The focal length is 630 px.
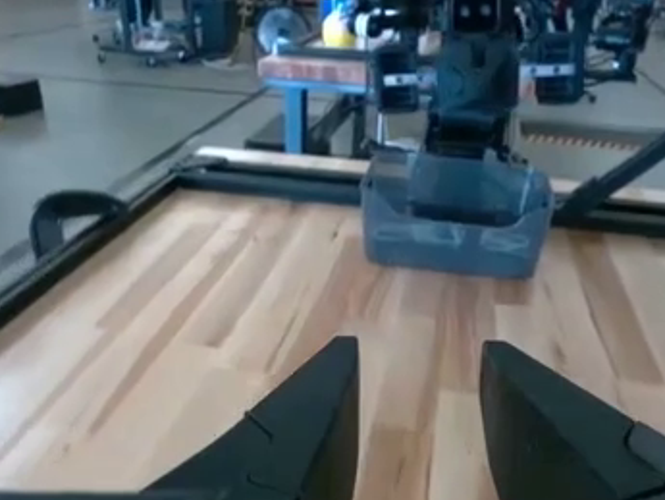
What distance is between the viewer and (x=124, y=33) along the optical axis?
16.512 feet

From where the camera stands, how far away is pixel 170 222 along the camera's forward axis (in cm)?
74.6

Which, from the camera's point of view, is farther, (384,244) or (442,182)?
(442,182)

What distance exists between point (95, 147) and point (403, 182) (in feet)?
11.718

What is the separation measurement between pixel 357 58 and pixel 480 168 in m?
1.266

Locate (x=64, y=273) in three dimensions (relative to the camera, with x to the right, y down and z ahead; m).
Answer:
(-0.257, 0.023, 0.618)

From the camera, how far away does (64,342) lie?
1.706 feet

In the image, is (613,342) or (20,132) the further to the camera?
(20,132)

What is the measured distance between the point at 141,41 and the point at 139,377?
199.77 inches

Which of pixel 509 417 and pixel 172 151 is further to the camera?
pixel 172 151

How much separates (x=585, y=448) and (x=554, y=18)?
57.5cm

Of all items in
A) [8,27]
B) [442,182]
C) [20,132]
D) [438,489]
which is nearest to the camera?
[438,489]

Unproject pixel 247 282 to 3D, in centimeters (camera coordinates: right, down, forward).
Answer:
(-8.2, 3.2, 61.6)

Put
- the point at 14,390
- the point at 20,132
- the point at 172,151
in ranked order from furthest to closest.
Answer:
the point at 20,132, the point at 172,151, the point at 14,390

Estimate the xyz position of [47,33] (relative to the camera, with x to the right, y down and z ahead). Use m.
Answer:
(-2.355, -1.788, 5.352)

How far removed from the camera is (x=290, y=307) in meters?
0.575

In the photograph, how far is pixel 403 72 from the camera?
576 millimetres

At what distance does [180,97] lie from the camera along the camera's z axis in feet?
15.668

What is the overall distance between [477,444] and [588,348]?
0.168 meters

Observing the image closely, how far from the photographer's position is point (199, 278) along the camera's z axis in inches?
24.53

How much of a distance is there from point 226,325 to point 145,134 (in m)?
3.851

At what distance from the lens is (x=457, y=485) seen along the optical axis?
0.383 metres

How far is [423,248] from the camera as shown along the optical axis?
0.642 meters
